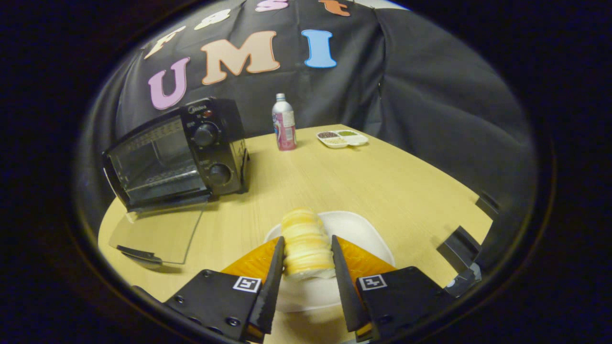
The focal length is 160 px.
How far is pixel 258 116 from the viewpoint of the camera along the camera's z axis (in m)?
0.608

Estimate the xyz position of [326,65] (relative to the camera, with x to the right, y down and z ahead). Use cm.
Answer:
(7.8, -59.4, 53.1)

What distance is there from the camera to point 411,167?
1.032 feet

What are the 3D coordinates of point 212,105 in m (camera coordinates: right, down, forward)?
(-0.133, -0.114, 0.160)

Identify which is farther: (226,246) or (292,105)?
(292,105)

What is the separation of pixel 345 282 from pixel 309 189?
0.216 meters

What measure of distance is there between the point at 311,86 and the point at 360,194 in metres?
0.607

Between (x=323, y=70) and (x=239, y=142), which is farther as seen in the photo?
(x=323, y=70)

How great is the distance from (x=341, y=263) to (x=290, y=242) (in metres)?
0.054

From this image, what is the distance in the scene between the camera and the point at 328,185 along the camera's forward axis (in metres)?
0.287

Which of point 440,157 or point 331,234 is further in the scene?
point 440,157

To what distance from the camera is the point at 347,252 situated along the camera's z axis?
110mm

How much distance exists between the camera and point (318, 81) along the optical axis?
22.78 inches

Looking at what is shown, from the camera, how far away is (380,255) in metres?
0.142

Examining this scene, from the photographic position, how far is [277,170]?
0.349 m

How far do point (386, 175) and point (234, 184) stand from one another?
0.951ft

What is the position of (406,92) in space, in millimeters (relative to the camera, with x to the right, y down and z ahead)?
(465, -471, 534)

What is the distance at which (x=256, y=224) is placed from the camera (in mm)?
210

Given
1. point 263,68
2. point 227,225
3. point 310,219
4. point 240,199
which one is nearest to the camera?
point 310,219

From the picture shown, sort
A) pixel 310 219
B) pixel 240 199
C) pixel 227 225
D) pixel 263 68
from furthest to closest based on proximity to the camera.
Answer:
pixel 263 68
pixel 240 199
pixel 227 225
pixel 310 219

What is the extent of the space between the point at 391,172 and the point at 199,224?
39.0 centimetres

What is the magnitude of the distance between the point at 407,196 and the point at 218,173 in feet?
1.030

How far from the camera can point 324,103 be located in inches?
25.43
